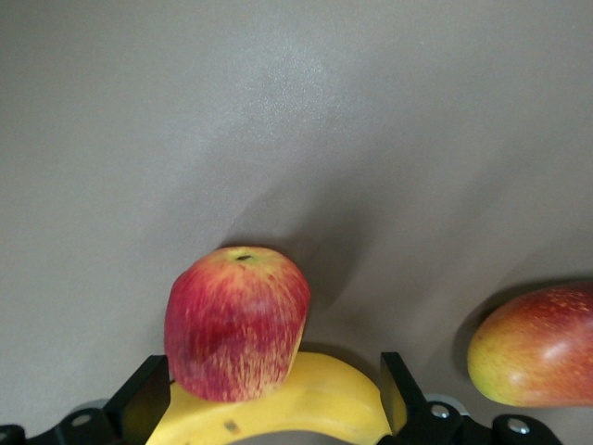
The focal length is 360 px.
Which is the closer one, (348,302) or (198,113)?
(198,113)

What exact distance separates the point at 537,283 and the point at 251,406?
18.5cm

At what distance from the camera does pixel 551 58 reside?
0.196 meters

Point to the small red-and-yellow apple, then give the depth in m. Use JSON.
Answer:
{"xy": [236, 320], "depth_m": 0.154}

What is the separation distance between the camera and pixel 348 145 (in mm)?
201

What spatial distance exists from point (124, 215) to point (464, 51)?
21.0 centimetres

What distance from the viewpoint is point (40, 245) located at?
8.09 inches

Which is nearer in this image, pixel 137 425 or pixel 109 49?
pixel 137 425

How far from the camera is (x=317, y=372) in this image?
20.0 centimetres

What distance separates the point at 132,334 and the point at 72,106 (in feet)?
0.442

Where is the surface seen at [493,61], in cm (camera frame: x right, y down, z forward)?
(10.6, -9.0, 19.5)

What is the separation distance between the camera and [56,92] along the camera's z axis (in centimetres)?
19.0

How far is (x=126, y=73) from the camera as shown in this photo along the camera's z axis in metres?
0.190

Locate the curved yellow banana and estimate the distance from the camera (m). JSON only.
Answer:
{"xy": [306, 409], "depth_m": 0.191}

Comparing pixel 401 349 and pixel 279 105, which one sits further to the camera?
pixel 401 349

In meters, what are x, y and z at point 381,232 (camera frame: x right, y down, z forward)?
(0.048, 0.003, 0.211)

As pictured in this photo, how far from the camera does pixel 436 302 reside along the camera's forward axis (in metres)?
0.220

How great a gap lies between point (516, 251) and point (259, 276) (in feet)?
0.517

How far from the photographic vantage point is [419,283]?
0.217m
